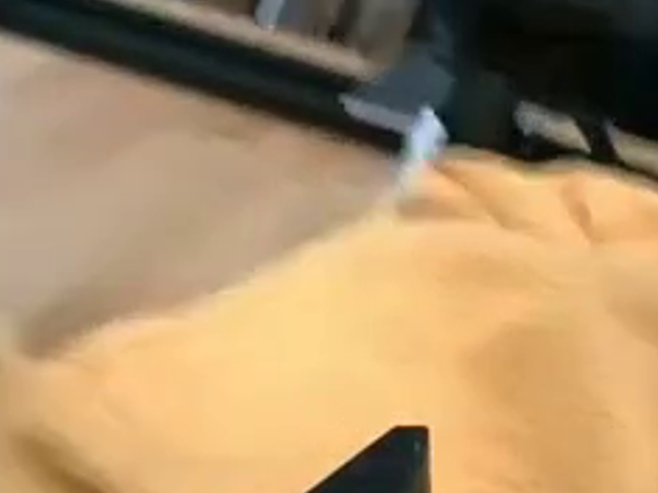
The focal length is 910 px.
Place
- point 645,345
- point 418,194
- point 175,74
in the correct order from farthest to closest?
point 175,74
point 418,194
point 645,345

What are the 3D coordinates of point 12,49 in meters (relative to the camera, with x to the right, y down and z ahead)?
(-0.192, -0.120, 0.595)

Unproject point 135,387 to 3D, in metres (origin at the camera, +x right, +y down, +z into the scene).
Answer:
(-0.063, 0.047, 0.306)

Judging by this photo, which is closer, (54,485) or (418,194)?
(54,485)

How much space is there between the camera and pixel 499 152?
0.54 metres

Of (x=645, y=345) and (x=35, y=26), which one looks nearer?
(x=645, y=345)

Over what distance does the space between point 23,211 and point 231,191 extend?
0.10 meters

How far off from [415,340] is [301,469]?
92 mm

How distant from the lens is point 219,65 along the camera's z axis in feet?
1.98

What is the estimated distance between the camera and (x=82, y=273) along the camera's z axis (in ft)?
1.27

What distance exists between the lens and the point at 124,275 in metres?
0.39

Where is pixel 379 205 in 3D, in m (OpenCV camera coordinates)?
(0.029, -0.021, 0.493)

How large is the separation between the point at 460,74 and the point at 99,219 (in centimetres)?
22.9

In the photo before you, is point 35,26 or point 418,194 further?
point 35,26

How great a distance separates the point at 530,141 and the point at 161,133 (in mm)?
222

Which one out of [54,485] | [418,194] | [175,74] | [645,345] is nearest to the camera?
[54,485]

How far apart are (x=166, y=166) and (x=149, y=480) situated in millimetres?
289

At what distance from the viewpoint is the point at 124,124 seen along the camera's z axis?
526 mm

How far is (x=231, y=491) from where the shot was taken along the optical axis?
0.769 feet

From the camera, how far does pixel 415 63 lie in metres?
0.64

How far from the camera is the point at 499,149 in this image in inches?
21.27

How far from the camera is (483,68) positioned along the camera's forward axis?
1.731ft

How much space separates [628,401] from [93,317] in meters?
0.20
